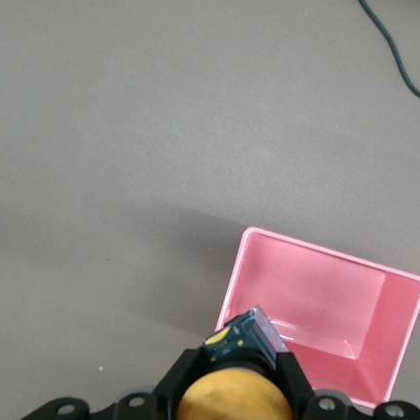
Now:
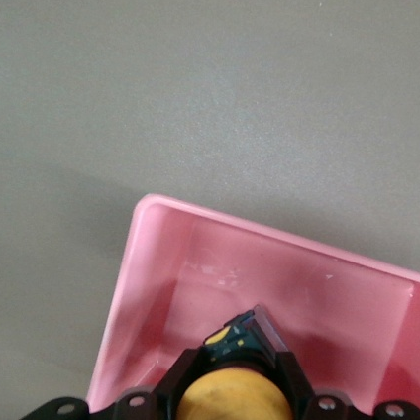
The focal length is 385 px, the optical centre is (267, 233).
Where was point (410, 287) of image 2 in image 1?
[383, 275]
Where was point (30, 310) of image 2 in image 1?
[152, 291]
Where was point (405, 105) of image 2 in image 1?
[380, 167]
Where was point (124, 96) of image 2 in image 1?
[213, 162]
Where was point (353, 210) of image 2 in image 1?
[349, 229]
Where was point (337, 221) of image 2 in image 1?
[340, 235]
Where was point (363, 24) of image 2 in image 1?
[354, 120]
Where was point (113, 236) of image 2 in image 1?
[205, 245]
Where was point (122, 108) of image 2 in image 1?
[211, 169]
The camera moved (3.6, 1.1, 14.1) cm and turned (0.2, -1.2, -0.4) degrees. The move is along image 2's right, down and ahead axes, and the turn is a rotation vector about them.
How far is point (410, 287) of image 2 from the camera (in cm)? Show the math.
Same point in image 1: (383, 275)
Lens distortion: small
Corrected for the turn = (383, 275) rotated by (-0.2, 1.2, 0.4) degrees = (392, 277)
Parallax in x = 392 - 410 = -18 px
Pixels from centre = 392 - 267 = 125 px
Depth = (focal length * move right - pixels from centre * move ahead) / parallax = (385 * 3.6 - 125 * 14.1) / (-18) = (1386 - 1762.5) / (-18) = -376.5 / (-18) = 20.9 cm
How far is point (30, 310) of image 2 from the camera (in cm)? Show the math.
Same point in image 1: (152, 291)
Lens distortion: small
Corrected for the turn = (152, 291) rotated by (-0.2, 1.2, 0.4) degrees = (160, 291)
Parallax in x = 160 - 30 = 130 px
Pixels from centre = 160 - 267 = -107 px
Depth = (focal length * move right - pixels from centre * move ahead) / parallax = (385 * 3.6 - (-107) * 14.1) / 130 = (1386 - (-1508.7)) / 130 = 2894.7 / 130 = 22.3 cm
